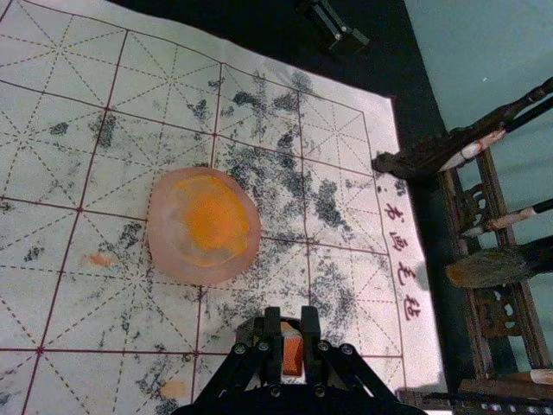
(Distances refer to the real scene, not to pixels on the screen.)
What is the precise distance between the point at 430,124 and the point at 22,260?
0.516 m

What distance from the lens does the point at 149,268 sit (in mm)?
263

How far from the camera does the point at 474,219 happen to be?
330 mm

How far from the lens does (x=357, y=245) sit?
0.353m

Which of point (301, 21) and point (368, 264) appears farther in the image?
point (301, 21)

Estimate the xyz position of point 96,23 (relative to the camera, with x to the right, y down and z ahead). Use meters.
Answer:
(-0.177, -0.182, 0.334)

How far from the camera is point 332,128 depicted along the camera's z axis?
1.360 feet

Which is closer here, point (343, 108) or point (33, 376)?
point (33, 376)

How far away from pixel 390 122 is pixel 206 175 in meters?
0.290

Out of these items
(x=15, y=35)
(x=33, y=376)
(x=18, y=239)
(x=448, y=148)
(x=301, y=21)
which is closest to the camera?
(x=33, y=376)

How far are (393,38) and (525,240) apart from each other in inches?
14.93

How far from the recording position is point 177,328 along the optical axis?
254 mm

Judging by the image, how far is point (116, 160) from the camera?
0.286 m

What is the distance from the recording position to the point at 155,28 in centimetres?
36.1

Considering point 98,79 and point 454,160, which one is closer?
point 98,79

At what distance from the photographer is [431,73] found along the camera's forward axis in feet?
1.836

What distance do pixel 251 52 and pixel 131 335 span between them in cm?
33.3

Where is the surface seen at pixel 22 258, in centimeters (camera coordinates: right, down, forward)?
(-17.2, 3.5, 23.1)

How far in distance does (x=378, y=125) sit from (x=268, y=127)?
0.554 feet

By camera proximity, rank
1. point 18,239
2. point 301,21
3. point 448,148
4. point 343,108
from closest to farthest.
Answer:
point 18,239, point 448,148, point 343,108, point 301,21

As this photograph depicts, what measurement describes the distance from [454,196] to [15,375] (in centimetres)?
39.6

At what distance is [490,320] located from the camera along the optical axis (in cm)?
29.2

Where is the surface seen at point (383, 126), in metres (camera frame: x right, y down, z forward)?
(0.146, -0.109, 0.457)
